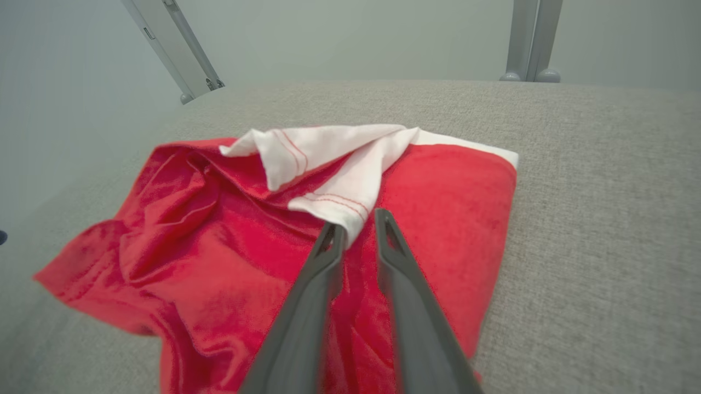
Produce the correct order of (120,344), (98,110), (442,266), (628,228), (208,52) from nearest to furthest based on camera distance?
(442,266) < (628,228) < (120,344) < (98,110) < (208,52)

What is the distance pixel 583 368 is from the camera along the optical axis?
9.3cm

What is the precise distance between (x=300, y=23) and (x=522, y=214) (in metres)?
0.723

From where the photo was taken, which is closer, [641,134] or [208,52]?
[641,134]

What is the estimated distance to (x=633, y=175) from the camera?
0.142 metres

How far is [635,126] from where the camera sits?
0.170 meters

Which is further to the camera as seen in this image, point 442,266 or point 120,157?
point 120,157

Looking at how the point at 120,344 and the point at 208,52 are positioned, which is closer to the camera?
the point at 120,344

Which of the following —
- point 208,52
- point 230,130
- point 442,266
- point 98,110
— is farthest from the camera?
point 208,52

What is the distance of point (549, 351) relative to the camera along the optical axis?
100mm

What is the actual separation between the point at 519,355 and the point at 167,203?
0.522ft

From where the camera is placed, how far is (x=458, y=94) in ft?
0.851

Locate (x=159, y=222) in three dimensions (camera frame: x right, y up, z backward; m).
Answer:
(-0.083, -0.012, -0.116)

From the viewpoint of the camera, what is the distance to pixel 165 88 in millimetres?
886

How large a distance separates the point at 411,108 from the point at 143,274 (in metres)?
0.233

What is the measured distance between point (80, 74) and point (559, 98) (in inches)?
40.92

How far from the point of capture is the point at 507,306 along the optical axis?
114mm

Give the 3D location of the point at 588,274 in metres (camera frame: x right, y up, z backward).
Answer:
(0.103, -0.034, -0.114)

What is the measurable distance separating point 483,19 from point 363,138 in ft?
1.669

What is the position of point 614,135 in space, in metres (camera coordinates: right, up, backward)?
(0.171, 0.038, -0.168)

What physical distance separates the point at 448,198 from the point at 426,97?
187 mm

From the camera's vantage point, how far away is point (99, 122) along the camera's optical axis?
2.451 ft

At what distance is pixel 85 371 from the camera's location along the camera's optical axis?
15.2cm
